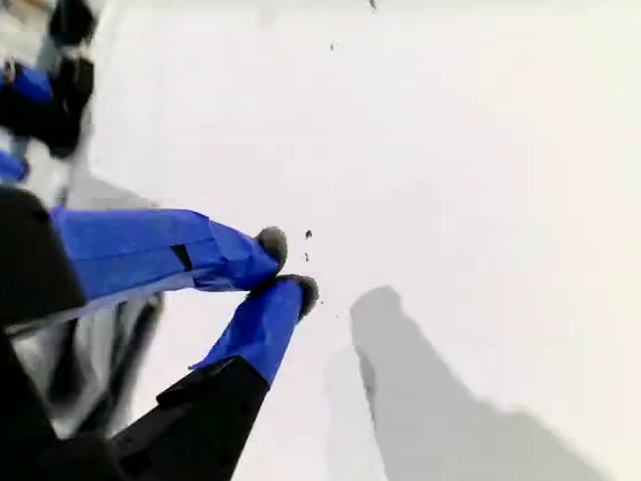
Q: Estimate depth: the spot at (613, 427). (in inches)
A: Estimated at 3.9 in.
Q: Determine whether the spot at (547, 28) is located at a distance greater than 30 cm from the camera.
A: no
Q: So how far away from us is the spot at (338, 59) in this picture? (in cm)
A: About 19.8 cm from the camera.
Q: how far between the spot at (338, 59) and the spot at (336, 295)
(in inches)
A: Estimated: 3.7 in.
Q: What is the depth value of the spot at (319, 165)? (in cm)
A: The camera is 19.1 cm from the spot at (319, 165).
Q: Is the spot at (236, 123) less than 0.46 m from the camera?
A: yes
